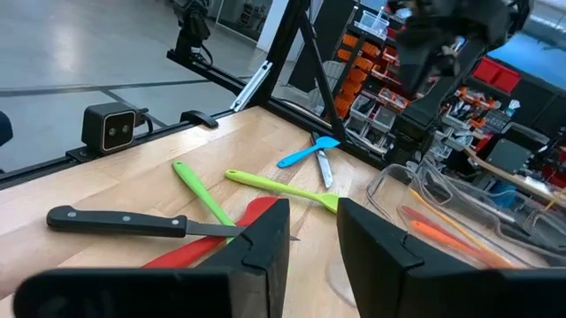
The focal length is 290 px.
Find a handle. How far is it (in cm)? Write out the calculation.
Location: (67, 220)
Endpoints: (115, 233), (117, 212)
Apparent span = sqrt((117 - 115)**2 + (233 - 212)**2) = 21 px
True span ~ 1.7 cm
Depth = focal length * true span / apparent span = 290 * 1.7 / 21 = 23.5 cm
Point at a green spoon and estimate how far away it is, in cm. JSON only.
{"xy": [327, 199], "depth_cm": 41.7}
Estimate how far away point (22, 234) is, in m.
0.209
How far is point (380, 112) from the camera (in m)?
2.182
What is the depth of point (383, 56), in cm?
216.9
